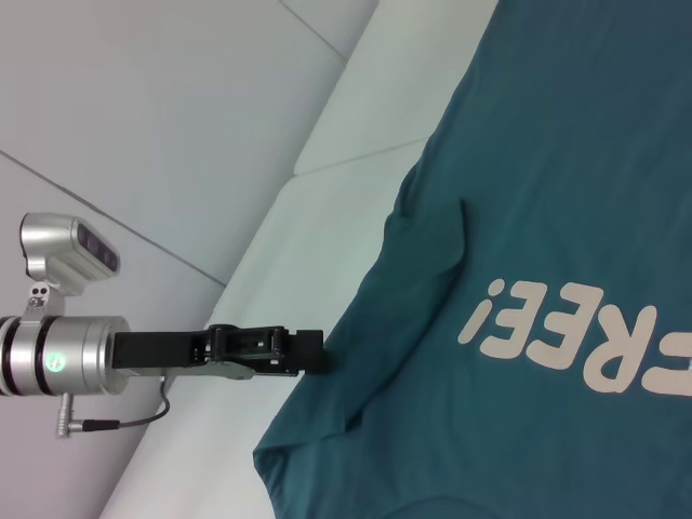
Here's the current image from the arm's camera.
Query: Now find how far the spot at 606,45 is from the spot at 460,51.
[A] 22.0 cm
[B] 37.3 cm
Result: [A] 22.0 cm
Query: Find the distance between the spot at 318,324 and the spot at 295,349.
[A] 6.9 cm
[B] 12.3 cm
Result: [B] 12.3 cm
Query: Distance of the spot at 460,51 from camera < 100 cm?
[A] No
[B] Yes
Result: [B] Yes
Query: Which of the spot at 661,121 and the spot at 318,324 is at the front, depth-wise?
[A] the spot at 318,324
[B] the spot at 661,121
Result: [B] the spot at 661,121
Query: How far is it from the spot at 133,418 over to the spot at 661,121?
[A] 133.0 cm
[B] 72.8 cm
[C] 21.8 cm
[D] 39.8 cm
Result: [B] 72.8 cm
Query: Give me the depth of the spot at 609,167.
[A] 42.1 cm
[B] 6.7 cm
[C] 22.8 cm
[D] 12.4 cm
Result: [A] 42.1 cm
